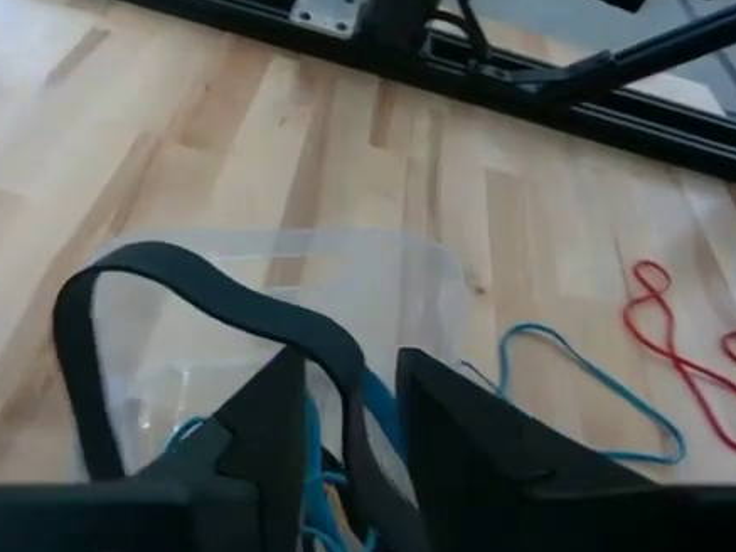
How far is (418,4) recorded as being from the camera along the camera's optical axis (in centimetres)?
42.0

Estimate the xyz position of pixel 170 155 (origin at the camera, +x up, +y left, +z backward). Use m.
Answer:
(0.074, 0.121, -0.321)

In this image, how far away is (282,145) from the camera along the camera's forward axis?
35.8cm

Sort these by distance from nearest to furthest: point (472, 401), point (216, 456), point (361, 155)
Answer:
point (216, 456), point (472, 401), point (361, 155)

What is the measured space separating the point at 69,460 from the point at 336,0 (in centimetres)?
40.5

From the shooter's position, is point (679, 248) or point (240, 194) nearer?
point (240, 194)

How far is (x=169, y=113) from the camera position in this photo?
1.133 ft

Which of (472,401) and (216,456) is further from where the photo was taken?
(472,401)

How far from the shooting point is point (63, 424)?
0.21 m

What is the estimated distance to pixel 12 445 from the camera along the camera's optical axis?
19.6 centimetres

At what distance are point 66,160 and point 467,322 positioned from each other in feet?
0.80

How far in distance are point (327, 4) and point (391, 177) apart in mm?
182

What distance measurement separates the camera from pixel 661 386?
32.3 cm

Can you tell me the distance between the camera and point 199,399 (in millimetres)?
231

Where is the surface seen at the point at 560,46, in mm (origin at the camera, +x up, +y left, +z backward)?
(235, -194, -580)

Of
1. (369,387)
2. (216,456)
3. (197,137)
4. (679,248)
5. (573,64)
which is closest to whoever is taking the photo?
(216,456)

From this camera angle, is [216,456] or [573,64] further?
[573,64]

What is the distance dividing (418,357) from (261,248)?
209 mm

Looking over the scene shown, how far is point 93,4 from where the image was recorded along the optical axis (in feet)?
1.30

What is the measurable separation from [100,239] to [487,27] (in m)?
0.44

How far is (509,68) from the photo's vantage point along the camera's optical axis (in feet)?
1.58

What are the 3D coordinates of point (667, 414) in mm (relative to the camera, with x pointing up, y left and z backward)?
(-75, -159, -311)

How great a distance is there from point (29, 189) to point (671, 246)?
0.42m
